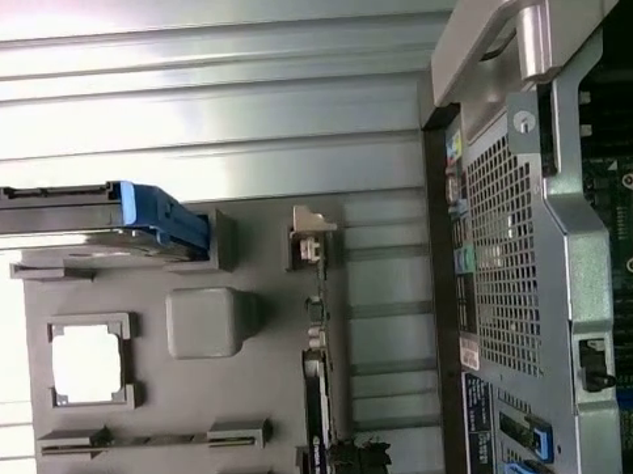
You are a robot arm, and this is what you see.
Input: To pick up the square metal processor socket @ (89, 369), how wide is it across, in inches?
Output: 1.9 in
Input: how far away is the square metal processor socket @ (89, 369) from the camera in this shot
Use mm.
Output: 336 mm
